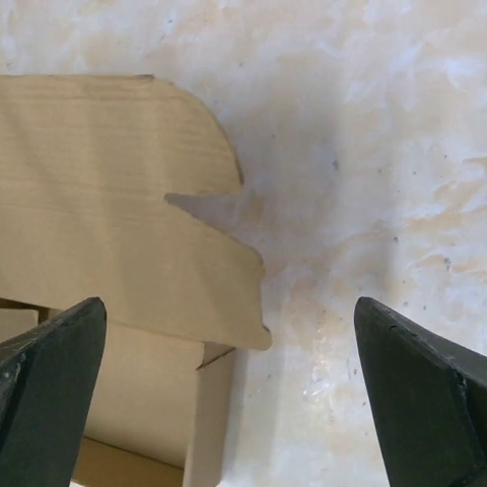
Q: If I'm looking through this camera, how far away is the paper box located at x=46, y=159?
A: The depth is 0.201 meters.
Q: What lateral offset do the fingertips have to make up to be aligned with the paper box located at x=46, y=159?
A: Something like 0.086 meters to the left.
